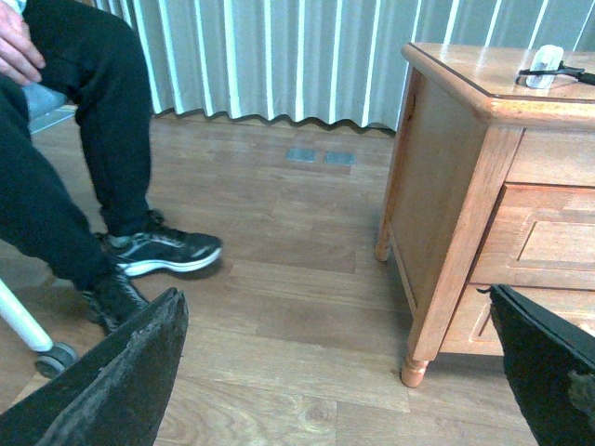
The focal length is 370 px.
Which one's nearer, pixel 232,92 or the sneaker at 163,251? sneaker at 163,251
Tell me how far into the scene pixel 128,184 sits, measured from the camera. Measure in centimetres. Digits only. 83.1
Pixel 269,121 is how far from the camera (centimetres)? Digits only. 199.5
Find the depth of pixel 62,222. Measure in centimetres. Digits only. 66.1
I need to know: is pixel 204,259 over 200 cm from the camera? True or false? false
